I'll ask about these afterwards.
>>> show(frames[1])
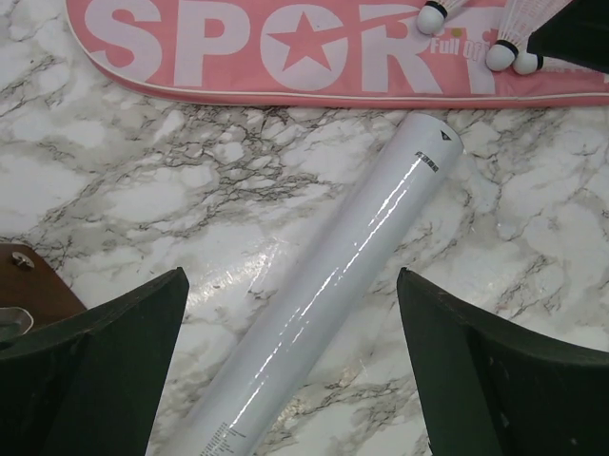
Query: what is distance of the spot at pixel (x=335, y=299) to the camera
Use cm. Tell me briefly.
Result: Depth: 32.3 cm.
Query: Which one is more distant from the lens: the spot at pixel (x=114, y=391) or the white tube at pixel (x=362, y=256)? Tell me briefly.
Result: The white tube at pixel (x=362, y=256), by depth.
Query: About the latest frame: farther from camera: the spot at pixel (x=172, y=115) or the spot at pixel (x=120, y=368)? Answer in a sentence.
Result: The spot at pixel (x=172, y=115) is the more distant one.
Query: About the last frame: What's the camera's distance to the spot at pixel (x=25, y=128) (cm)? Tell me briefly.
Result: 38.5 cm from the camera.
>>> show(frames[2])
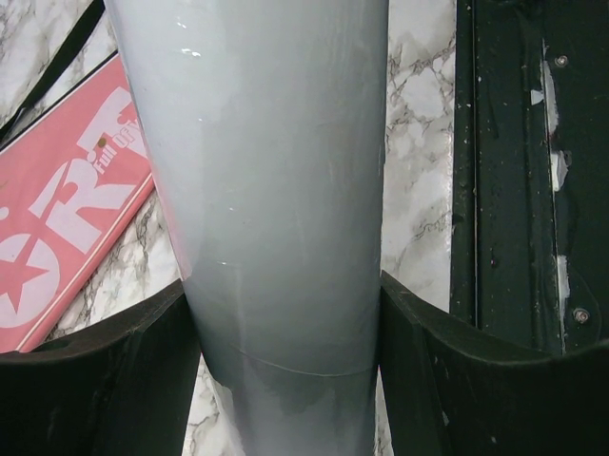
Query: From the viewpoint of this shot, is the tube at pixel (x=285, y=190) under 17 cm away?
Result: Yes.
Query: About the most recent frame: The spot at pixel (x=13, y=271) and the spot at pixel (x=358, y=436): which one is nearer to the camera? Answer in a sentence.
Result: The spot at pixel (x=358, y=436) sits closer.
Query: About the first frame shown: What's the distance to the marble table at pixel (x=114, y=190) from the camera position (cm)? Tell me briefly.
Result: Roughly 37.9 cm.
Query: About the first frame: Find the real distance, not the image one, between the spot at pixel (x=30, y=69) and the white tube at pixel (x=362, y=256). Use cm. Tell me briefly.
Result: Roughly 40.2 cm in a straight line.
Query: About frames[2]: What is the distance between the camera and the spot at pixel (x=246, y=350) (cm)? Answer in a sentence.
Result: The spot at pixel (x=246, y=350) sits about 9.9 cm away.
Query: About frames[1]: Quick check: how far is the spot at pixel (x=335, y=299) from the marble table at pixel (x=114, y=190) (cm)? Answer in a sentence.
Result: They're about 25.0 cm apart.
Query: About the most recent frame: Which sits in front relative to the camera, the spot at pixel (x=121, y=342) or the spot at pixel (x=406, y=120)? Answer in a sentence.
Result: The spot at pixel (x=121, y=342) is the nearer one.
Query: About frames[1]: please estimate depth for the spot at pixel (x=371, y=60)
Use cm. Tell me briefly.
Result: 38.9 cm, roughly.
